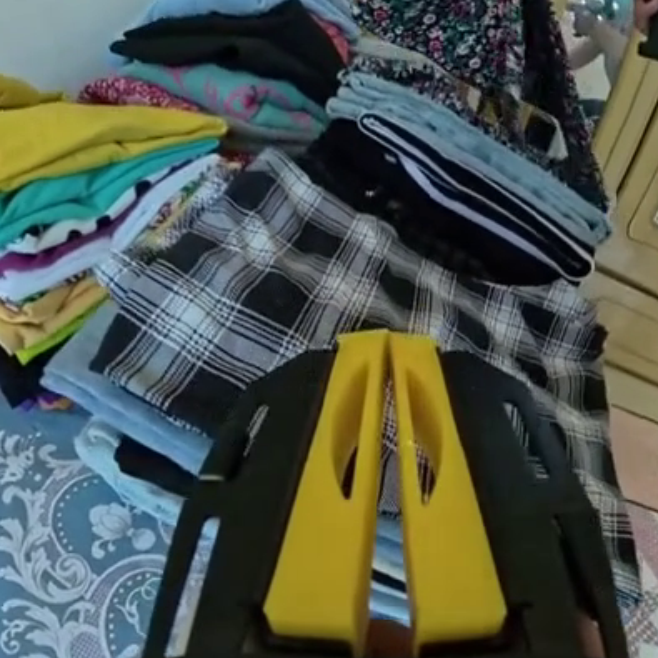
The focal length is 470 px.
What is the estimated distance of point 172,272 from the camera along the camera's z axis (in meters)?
0.357

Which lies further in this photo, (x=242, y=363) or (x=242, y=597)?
(x=242, y=363)

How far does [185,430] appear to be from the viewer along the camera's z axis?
32.6 centimetres

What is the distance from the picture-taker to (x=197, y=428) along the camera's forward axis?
0.318 metres

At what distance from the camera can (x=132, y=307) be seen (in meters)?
0.341

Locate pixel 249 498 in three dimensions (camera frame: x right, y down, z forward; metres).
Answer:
(-0.015, 0.030, 0.079)

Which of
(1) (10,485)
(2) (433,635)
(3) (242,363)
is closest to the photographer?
(2) (433,635)

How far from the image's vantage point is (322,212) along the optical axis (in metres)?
0.452

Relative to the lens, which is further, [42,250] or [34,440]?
[34,440]

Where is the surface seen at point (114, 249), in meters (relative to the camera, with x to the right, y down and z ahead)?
(-0.180, -0.067, 0.368)

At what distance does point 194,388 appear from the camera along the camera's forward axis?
1.058ft

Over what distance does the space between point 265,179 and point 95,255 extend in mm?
173

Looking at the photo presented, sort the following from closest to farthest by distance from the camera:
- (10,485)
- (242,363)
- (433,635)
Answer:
(433,635), (242,363), (10,485)

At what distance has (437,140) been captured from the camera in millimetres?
460

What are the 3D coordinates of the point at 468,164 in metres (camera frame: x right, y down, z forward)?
(0.142, -0.174, 0.455)

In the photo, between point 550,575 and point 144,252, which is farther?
point 144,252

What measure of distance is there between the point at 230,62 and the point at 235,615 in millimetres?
650

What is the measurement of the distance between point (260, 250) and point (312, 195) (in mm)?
95

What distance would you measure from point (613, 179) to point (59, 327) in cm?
101.3

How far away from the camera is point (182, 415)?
31.6 centimetres

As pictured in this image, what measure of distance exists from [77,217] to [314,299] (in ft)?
0.666

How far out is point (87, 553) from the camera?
43.0cm

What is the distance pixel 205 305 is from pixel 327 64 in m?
0.432
